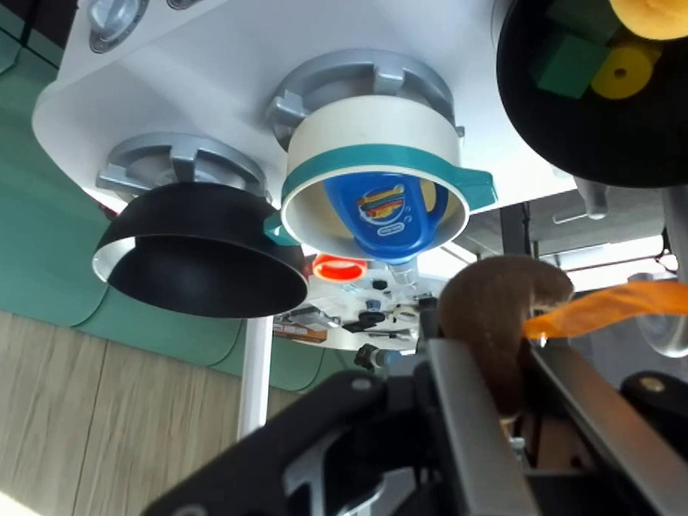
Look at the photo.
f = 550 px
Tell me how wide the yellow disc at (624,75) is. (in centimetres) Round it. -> 3 centimetres
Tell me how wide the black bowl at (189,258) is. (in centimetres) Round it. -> 14 centimetres
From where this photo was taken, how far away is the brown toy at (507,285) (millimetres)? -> 141 millimetres
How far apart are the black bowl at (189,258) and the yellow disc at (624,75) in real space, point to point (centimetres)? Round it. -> 37 centimetres
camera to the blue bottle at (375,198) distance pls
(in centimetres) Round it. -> 34 centimetres
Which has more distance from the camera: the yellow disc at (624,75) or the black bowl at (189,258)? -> The black bowl
